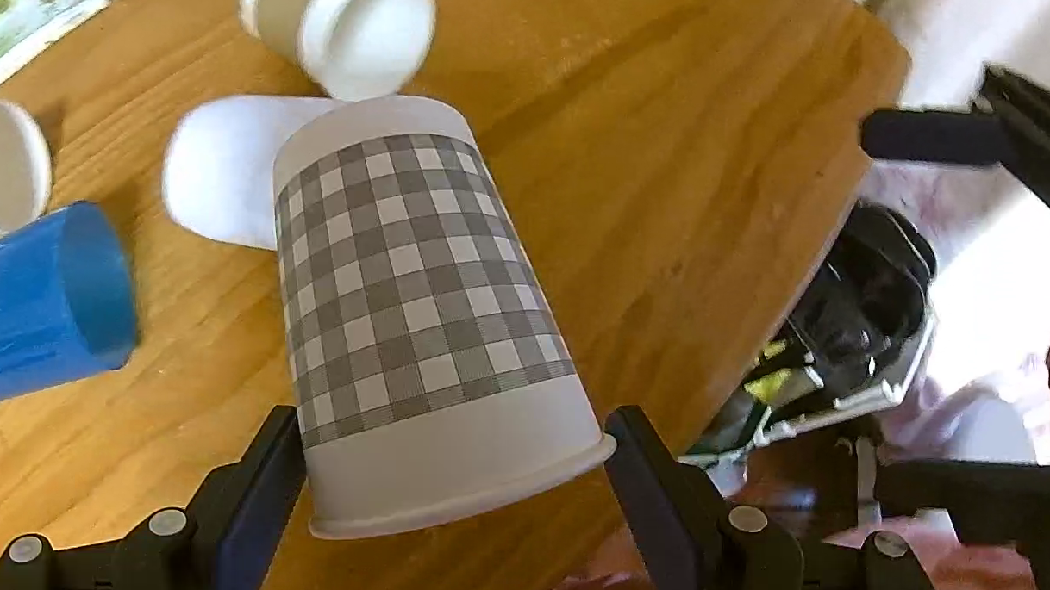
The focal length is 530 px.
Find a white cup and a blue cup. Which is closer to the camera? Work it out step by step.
White cup: pixel (443, 403), depth ≈ 8.1 cm
Blue cup: pixel (36, 310), depth ≈ 14.6 cm
Comparison: 8.1 < 14.6
Answer: white cup
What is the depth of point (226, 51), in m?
0.270
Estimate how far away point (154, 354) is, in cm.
19.9
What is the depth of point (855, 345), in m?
0.544
